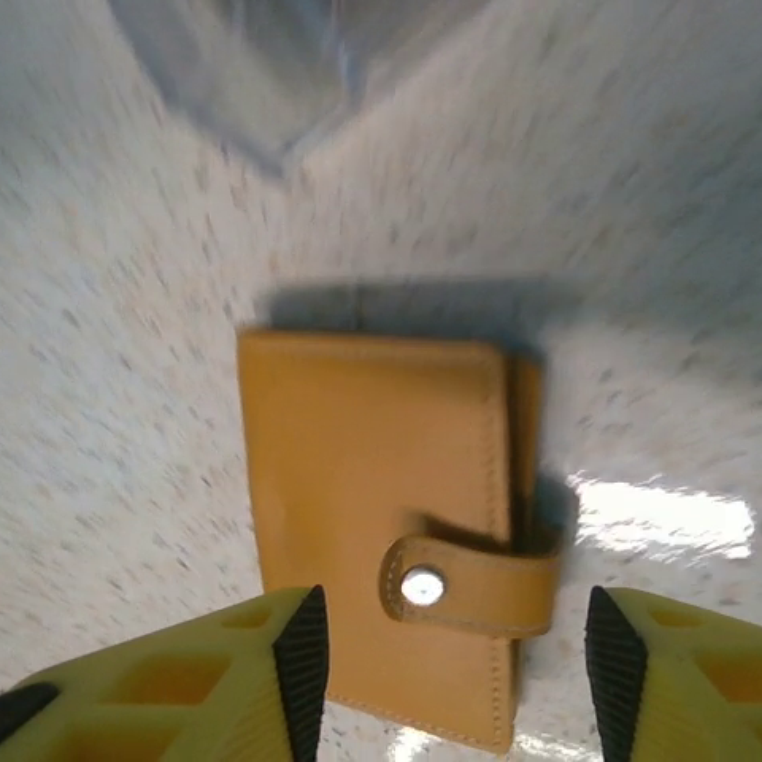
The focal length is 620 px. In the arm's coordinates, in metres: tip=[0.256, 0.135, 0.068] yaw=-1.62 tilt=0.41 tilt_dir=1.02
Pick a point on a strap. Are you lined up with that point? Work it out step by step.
Strap: at (497, 596)
Where the gripper would land: (539, 483)
Offset right in the picture ≈ -0.005 m
Offset up in the picture ≈ -0.022 m
Picture right, in the arm's axes = (cos(yaw), sin(yaw)) = (cos(-1.62), sin(-1.62)) = (-0.049, -0.999)
Picture up, in the arm's axes = (-sin(yaw), cos(yaw)) = (0.999, -0.049)
Move = offset right * picture right + offset up * picture up = -0.005 * (-0.049, -0.999) + (-0.022) * (0.999, -0.049) = (-0.022, 0.006) m
Goal = tip + move = (0.256, 0.135) + (-0.022, 0.006) = (0.234, 0.141) m
Length of the move = sqrt((-0.022)^2 + 0.006^2) = 0.023 m
Lined up (within 0.02 m)? 0.023 >= 0.02, so no
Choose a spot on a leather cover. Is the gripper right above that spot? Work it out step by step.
Leather cover: at (391, 445)
Where the gripper would land: (539, 483)
Offset right in the picture ≈ -0.031 m
Offset up in the picture ≈ 0.008 m
Picture right, in the arm's axes = (cos(yaw), sin(yaw)) = (cos(-1.62), sin(-1.62)) = (-0.049, -0.999)
Picture up, in the arm's axes = (-sin(yaw), cos(yaw)) = (0.999, -0.049)
Move = offset right * picture right + offset up * picture up = -0.031 * (-0.049, -0.999) + 0.008 * (0.999, -0.049) = (0.010, 0.031) m
Goal = tip + move = (0.256, 0.135) + (0.010, 0.031) = (0.266, 0.166) m
Length of the move = sqrt(0.010^2 + 0.031^2) = 0.033 m
Lined up (within 0.02 m)? 0.033 >= 0.02, so no
